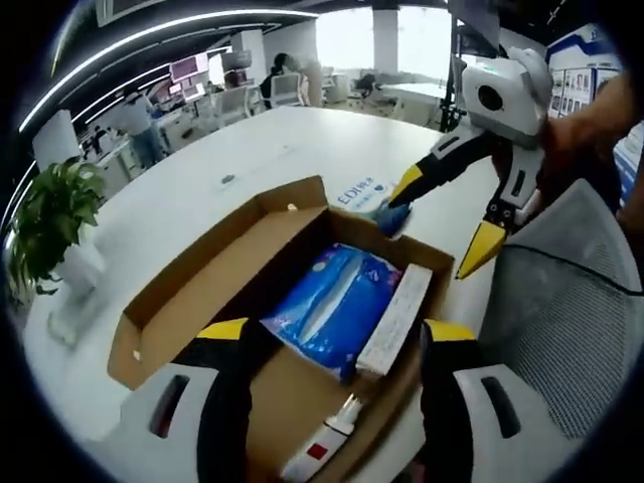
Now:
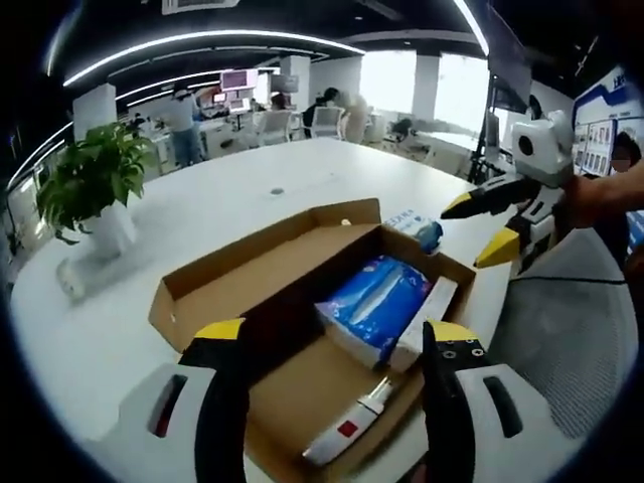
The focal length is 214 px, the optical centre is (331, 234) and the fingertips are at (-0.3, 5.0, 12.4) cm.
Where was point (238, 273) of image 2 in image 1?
[191, 285]
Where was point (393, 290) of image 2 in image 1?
[349, 292]
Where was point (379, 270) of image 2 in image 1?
[332, 266]
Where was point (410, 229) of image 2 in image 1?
[368, 204]
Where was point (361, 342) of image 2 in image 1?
[316, 364]
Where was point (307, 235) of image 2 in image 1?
[255, 228]
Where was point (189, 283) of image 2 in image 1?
[148, 308]
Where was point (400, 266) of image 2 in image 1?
[359, 255]
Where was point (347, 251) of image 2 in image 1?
[293, 244]
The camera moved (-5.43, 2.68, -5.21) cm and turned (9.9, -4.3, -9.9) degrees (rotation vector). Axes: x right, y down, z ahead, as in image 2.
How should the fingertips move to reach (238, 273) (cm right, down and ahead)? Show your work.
In image 1: (191, 285)
Lens distortion: too large to triangulate
Depth by eye ≈ 28.4 cm
Right of the camera ≈ -13.2 cm
Down from the camera ≈ 5.6 cm
From the fingertips = (right, down, depth) - fingertips = (-13.2, 5.6, 28.4) - (-0.3, 5.0, 12.4) = (-12.9, 0.6, 16.0) cm
Between the fingers? no
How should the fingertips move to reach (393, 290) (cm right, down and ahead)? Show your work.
In image 1: (349, 292)
Lens distortion: small
Without the rotation = (349, 292) rotated by (-9.9, 4.3, 9.9) degrees = (353, 338)
Parallax in y = 338 - 290 = 48 px
Pixels from centre = 338 - 234 = 104 px
Depth = (focal length * move down - pixels from centre * move ahead) / parallax = (214 * 2.68 - 104 * (-5.21)) / 48 = (573.52 - (-541.84)) / 48 = 1115.36 / 48 = 23.2 cm
Right of the camera ≈ 7.2 cm
Down from the camera ≈ 6.5 cm
From the fingertips = (right, down, depth) - fingertips = (7.2, 6.5, 23.2) - (-0.3, 5.0, 12.4) = (7.5, 1.5, 10.8) cm
Between the fingers? no
